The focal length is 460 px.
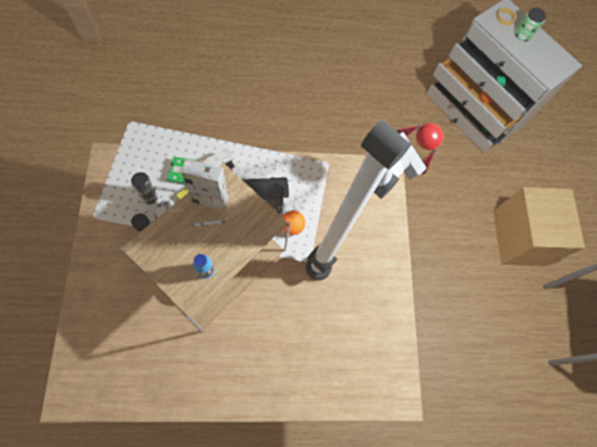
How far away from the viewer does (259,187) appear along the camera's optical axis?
1.51 m

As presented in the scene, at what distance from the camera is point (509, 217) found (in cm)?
229.7

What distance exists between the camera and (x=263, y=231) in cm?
120.7

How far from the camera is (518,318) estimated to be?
2.27 metres

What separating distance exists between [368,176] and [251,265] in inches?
24.92

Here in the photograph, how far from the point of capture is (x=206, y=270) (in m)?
1.09

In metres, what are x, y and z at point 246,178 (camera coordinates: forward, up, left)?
(1.521, 0.147, 0.170)

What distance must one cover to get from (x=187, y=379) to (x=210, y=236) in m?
0.43

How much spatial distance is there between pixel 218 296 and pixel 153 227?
0.31 meters

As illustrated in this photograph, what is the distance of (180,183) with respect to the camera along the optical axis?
4.917 ft

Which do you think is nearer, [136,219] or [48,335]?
[136,219]

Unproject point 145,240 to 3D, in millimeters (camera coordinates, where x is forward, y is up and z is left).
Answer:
(1178, -43, 390)

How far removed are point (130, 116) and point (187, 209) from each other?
1.55 m

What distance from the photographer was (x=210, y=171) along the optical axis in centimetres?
106.3

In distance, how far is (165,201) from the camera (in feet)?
4.79

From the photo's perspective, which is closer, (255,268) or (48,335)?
(255,268)

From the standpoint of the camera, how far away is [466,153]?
258.9cm

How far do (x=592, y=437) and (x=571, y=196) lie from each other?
113.0cm

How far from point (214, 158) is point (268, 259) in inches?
14.45

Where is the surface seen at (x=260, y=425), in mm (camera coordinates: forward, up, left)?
(2022, -891, 167)
